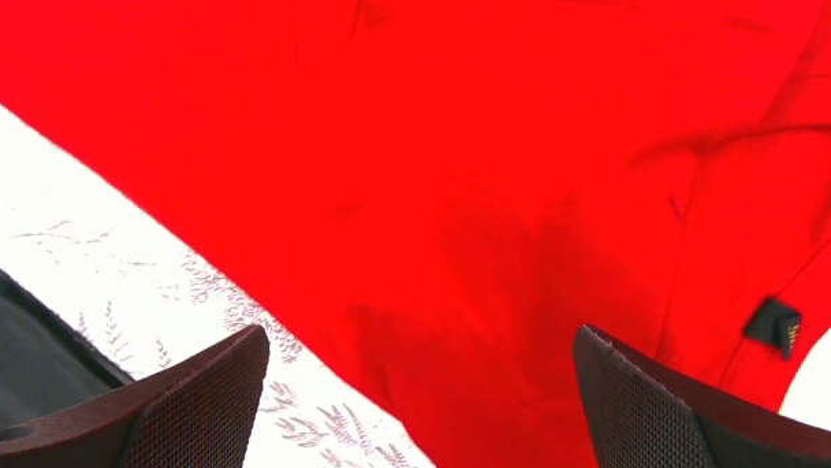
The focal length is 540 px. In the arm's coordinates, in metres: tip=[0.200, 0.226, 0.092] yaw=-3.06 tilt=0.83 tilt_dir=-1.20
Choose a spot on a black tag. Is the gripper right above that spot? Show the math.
Black tag: pixel (774, 325)
Spot straight below the gripper: (476, 299)
Gap right in the image ≈ 0.110 m
Gap up in the image ≈ -0.004 m
Image right, in the arm's axes = (cos(yaw), sin(yaw)) = (cos(-3.06), sin(-3.06)) = (-0.997, -0.082)
Image up, in the arm's axes = (-sin(yaw), cos(yaw)) = (0.082, -0.997)
Move = gap right × image right + gap up × image up = 0.110 × (-0.997, -0.082) + (-0.004) × (0.082, -0.997) = (-0.110, -0.005) m
New position = tip + move = (0.200, 0.226) + (-0.110, -0.005) = (0.090, 0.221) m
Distance to move = √((-0.110)² + (-0.005)²) = 0.110 m
Lined up (within 0.02 m)? 0.110 ≥ 0.02, so no
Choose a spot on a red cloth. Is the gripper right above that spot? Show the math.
Red cloth: pixel (458, 149)
Spot straight below the gripper: (476, 299)
Gap right in the image ≈ -0.007 m
Gap up in the image ≈ 0.062 m
Image right, in the arm's axes = (cos(yaw), sin(yaw)) = (cos(-3.06), sin(-3.06)) = (-0.997, -0.082)
Image up, in the arm's axes = (-sin(yaw), cos(yaw)) = (0.082, -0.997)
Move = gap right × image right + gap up × image up = -0.007 × (-0.997, -0.082) + 0.062 × (0.082, -0.997) = (0.012, -0.061) m
New position = tip + move = (0.200, 0.226) + (0.012, -0.061) = (0.212, 0.165) m
Distance to move = √(0.012² + (-0.061)²) = 0.062 m
Lined up (within 0.02 m)? 0.062 ≥ 0.02, so no
